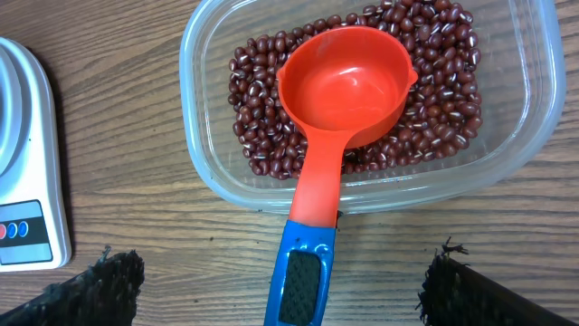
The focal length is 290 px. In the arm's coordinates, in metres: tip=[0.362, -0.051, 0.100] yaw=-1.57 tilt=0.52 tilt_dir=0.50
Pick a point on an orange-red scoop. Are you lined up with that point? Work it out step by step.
Orange-red scoop: pixel (348, 86)
Going straight down, the gripper lands at: (301, 251)
Gap right in the image ≈ 0.014 m
Gap up in the image ≈ 0.080 m
Image right, in the arm's axes = (cos(yaw), sin(yaw)) = (cos(-1.57), sin(-1.57)) = (0.001, -1.000)
Image up, in the arm's axes = (-sin(yaw), cos(yaw)) = (1.000, 0.001)
Move = gap right * image right + gap up * image up = 0.014 * (0.001, -1.000) + 0.080 * (1.000, 0.001) = (0.080, -0.014) m
Goal = tip + move = (0.362, -0.051) + (0.080, -0.014) = (0.442, -0.065) m
Length of the move = sqrt(0.080^2 + (-0.014)^2) = 0.081 m
Lined up (within 0.02 m)? 0.081 >= 0.02, so no
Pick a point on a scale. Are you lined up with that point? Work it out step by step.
Scale: pixel (27, 217)
Going straight down, the gripper lands at: (301, 251)
Gap right in the image ≈ -0.262 m
Gap up in the image ≈ -0.013 m (measured in the arm's xy plane; from this camera angle, the point appears above the landing spot)
Image right, in the arm's axes = (cos(yaw), sin(yaw)) = (cos(-1.57), sin(-1.57)) = (0.001, -1.000)
Image up, in the arm's axes = (-sin(yaw), cos(yaw)) = (1.000, 0.001)
Move = gap right * image right + gap up * image up = -0.262 * (0.001, -1.000) + (-0.013) * (1.000, 0.001) = (-0.013, 0.262) m
Goal = tip + move = (0.362, -0.051) + (-0.013, 0.262) = (0.349, 0.211) m
Length of the move = sqrt((-0.013)^2 + 0.262^2) = 0.262 m
Lined up (within 0.02 m)? 0.262 >= 0.02, so no
